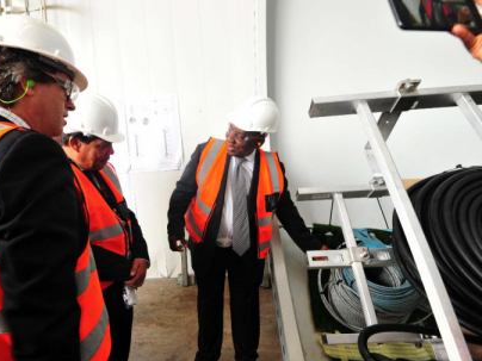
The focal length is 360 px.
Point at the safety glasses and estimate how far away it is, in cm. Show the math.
Location: (67, 87)
Edges: (43, 72), (78, 95)
Apparent span = sqrt((78 - 43)**2 + (95 - 72)**2) = 42 px
True span ~ 12.7 cm
Distance = focal length * true span / apparent span = 360 * 12.7 / 42 = 108.9 cm
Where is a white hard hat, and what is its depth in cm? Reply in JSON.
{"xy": [30, 41], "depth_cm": 97.4}
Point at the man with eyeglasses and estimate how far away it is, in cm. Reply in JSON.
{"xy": [233, 225], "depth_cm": 195.1}
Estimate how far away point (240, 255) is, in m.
1.974
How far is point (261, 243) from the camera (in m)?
1.931
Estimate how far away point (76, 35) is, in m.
2.853
